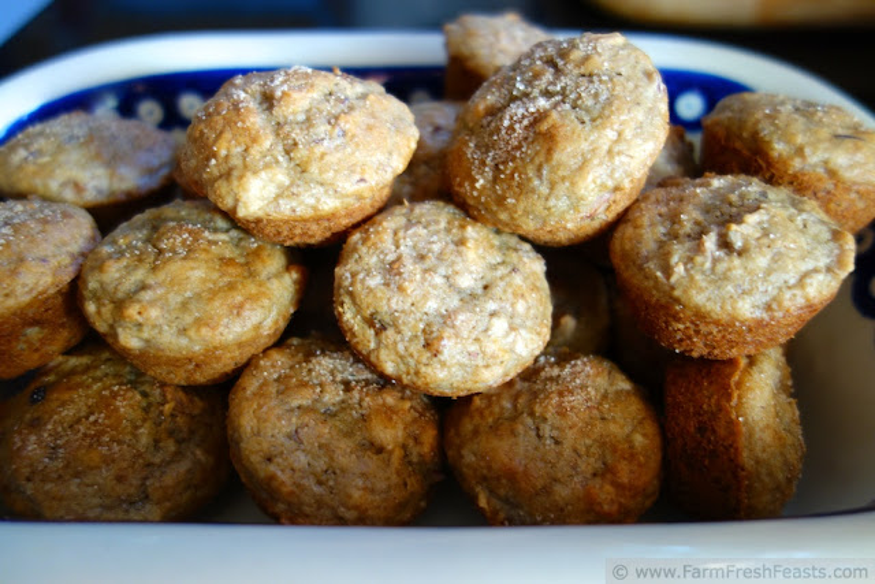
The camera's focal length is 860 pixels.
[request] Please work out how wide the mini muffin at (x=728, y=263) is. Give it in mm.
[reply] 49 mm.
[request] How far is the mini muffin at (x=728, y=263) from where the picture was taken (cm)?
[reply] 17.3 cm.
